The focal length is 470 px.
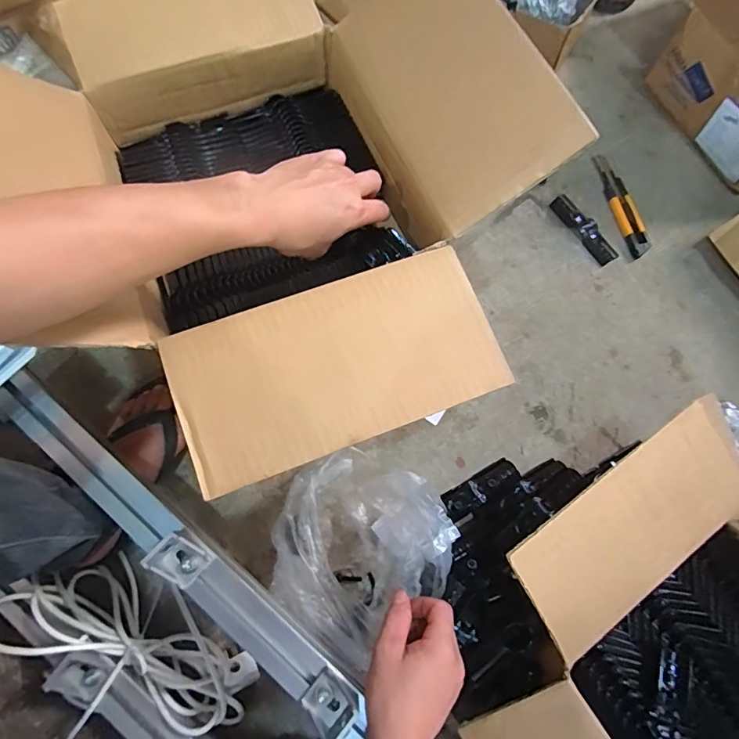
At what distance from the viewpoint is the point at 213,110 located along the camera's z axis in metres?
0.56

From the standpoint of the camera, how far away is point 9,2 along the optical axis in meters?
0.48

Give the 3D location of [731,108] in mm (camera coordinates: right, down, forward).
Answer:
(548, -395, 711)

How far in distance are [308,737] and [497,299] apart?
60.4 centimetres

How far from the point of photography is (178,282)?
1.541 feet

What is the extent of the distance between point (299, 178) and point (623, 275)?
0.56m

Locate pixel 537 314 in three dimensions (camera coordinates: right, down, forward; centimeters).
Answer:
(25.0, -8.2, 69.8)

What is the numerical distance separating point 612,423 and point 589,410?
0.112 feet

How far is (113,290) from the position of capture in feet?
1.01

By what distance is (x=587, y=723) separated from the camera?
0.42 metres

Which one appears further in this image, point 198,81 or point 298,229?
point 198,81

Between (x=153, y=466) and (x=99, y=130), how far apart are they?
37.7cm

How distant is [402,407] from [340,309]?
0.10 meters

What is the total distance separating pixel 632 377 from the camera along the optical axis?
672 mm

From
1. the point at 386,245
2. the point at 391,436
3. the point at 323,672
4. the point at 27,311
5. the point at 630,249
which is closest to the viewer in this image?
the point at 27,311

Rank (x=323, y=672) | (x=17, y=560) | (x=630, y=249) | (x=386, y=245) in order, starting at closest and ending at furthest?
(x=17, y=560)
(x=323, y=672)
(x=386, y=245)
(x=630, y=249)

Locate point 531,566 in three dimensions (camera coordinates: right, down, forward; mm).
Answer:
(141, 171, 409)

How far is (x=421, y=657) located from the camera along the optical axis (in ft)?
1.27

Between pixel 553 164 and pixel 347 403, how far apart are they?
0.853 ft

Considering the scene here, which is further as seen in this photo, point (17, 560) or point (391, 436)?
point (391, 436)

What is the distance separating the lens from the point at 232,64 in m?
0.51

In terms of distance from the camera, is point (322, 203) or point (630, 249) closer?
point (322, 203)

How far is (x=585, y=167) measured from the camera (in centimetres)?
77.2
